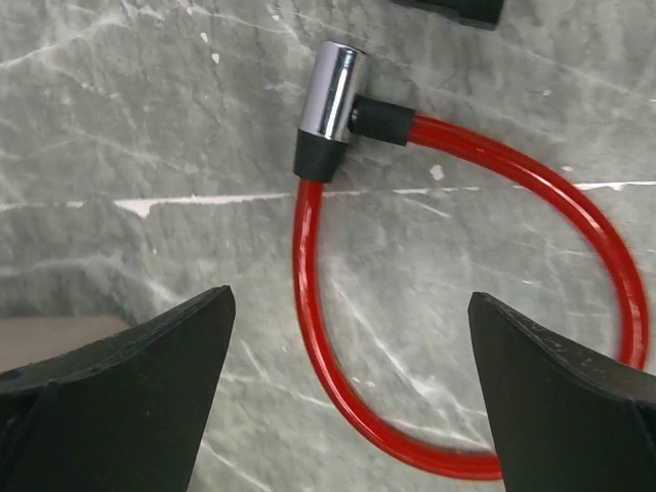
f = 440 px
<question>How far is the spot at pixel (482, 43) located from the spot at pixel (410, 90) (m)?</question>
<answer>Approximately 0.038 meters.</answer>
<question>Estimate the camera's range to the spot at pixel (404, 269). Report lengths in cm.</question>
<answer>The spot at pixel (404, 269) sits about 23.1 centimeters away.</answer>
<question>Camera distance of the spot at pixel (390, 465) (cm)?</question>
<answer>The camera is 26.7 centimeters from the spot at pixel (390, 465).</answer>
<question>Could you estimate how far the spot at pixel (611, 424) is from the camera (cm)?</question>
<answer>Roughly 6.0 centimeters.</answer>
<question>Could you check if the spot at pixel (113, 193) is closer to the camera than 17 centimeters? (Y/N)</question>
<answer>N</answer>
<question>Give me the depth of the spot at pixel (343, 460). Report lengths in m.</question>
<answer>0.273 meters from the camera.</answer>
